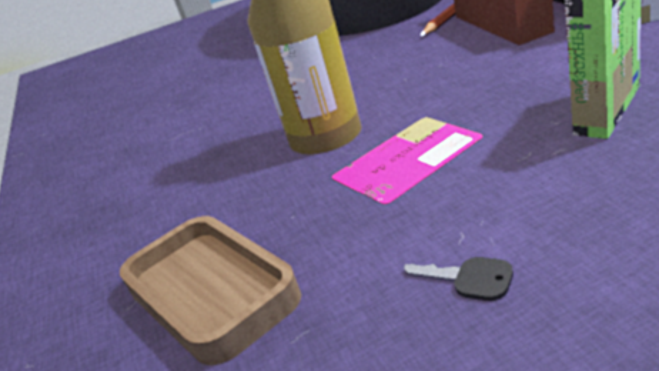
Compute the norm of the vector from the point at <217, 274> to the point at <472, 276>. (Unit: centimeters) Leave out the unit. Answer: 13.5
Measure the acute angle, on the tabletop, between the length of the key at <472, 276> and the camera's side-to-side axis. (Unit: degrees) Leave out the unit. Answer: 28
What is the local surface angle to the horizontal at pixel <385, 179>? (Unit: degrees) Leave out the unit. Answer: 0
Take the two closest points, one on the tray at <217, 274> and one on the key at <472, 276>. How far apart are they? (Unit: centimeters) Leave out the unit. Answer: 5.3
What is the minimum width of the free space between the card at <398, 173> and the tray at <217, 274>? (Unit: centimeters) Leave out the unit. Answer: 7.3
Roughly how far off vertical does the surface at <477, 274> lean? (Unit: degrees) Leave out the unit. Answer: 90
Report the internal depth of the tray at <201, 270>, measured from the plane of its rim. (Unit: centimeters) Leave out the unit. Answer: 1.0
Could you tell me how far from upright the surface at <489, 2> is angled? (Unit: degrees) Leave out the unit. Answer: 0
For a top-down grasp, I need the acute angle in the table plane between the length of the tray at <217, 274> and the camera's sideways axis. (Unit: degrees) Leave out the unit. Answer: 50
